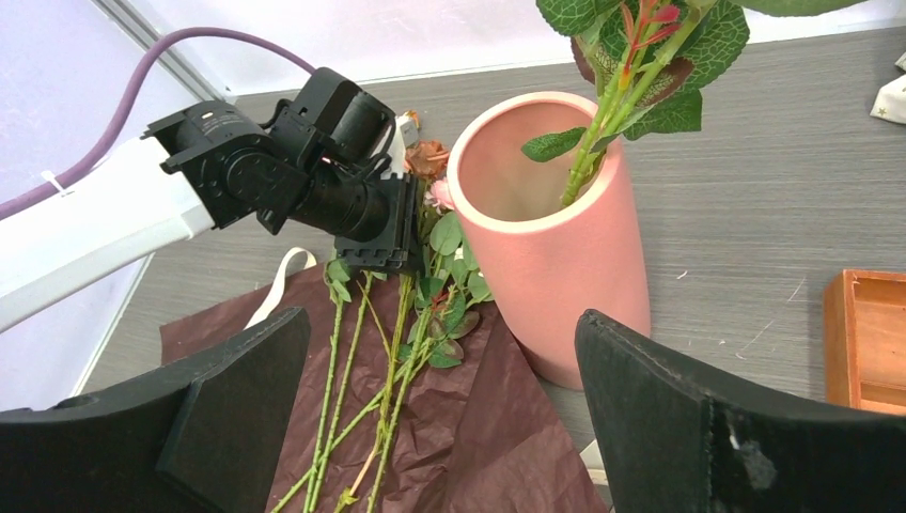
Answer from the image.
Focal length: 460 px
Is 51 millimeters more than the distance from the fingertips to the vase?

No

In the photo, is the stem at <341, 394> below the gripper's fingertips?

Yes

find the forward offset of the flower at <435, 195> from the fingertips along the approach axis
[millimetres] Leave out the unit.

311

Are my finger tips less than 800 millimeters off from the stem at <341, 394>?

Yes

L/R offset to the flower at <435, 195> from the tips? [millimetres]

left 10

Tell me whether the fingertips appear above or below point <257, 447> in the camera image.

Above

